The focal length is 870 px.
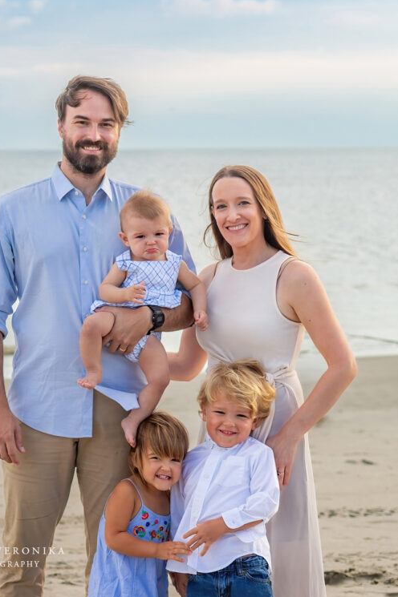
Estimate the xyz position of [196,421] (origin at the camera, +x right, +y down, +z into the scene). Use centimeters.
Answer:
(-3, 128, 892)

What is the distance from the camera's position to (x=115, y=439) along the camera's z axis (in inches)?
129

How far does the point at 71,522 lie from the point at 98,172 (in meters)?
3.37

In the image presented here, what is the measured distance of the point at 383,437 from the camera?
827 cm

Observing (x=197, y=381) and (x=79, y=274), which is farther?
(x=197, y=381)

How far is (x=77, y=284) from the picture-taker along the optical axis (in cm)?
328

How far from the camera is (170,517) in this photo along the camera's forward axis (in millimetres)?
3054

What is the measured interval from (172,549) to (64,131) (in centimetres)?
161

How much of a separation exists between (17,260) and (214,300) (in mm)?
780

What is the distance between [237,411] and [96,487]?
72cm

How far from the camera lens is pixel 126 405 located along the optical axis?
125 inches

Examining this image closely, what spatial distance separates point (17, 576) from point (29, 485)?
1.19 feet

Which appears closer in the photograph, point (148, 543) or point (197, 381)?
point (148, 543)

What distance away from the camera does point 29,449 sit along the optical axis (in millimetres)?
3273

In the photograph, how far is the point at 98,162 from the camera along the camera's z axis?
3.30m

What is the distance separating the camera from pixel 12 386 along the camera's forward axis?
3349 millimetres

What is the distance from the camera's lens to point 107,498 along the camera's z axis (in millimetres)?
3292

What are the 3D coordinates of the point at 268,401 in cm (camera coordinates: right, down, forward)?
(24, 36, 301)

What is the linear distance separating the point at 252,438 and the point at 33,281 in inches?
40.4

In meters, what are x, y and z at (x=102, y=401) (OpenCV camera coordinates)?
(-0.37, 0.39, 3.26)

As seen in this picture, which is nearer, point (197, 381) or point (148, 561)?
point (148, 561)
